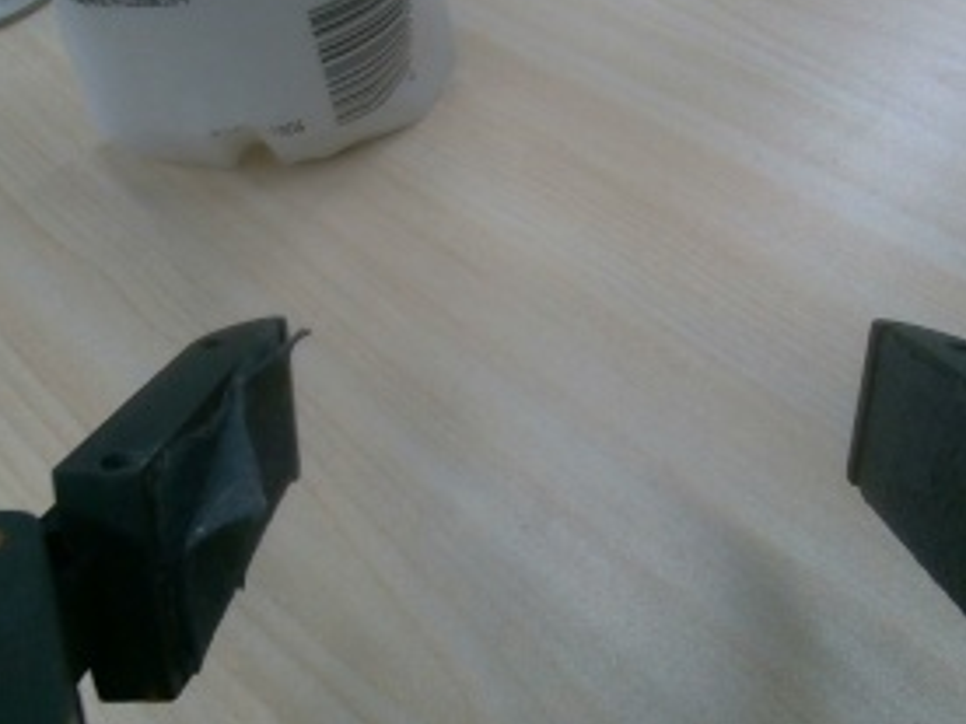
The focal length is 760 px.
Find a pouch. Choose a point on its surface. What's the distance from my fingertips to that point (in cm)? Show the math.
Where the fingertips would meet: at (562, 366), depth ≈ 11.2 cm
Pouch: at (236, 8), depth ≈ 13.8 cm
Ahead = object depth − fingertip depth = 13.8 − 11.2 = 2.6 cm
Right of the fingertips ≈ -5.7 cm
Down from the fingertips ≈ -6.3 cm
Total distance = √(ahead² + right² + down²) = √(2.6² + (-5.7)² + (-6.3)²) = 8.9 cm
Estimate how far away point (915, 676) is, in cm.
11.1
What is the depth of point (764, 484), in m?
0.13
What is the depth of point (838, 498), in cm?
12.8
